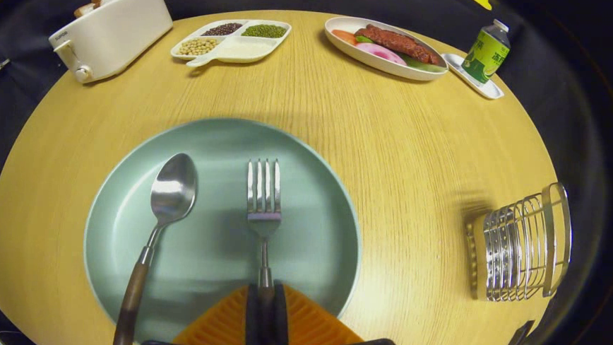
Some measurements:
What is the range offset of the surface at x=183, y=78 behind the surface at x=176, y=275?
A) 37.6 centimeters B) 11.1 centimeters C) 25.0 centimeters D) 16.7 centimeters
B) 11.1 centimeters
What is the range offset of the surface at x=337, y=54 behind the surface at x=130, y=202?
A) 30.1 centimeters B) 14.6 centimeters
B) 14.6 centimeters
What is the range offset of the surface at x=401, y=169 behind the surface at x=304, y=243?
A) 7.8 centimeters B) 12.9 centimeters C) 4.7 centimeters D) 2.9 centimeters
C) 4.7 centimeters
What distance separates the surface at x=130, y=202 from the surface at x=183, y=78?
A) 19.1 centimeters B) 8.8 centimeters
A) 19.1 centimeters
Tell me how far into the scene the surface at x=445, y=177 sits, measured from the camera.
A) 10.1 centimeters B) 20.2 centimeters
B) 20.2 centimeters
For the log: distance between the surface at x=304, y=243 and the surface at x=401, y=169?
A) 5.5 centimeters B) 1.2 centimeters C) 2.6 centimeters D) 11.7 centimeters
D) 11.7 centimeters
Give me the direct distance from the surface at x=445, y=177 to the surface at x=176, y=275.
A) 39.9 centimeters B) 16.3 centimeters C) 25.5 centimeters D) 62.5 centimeters
C) 25.5 centimeters
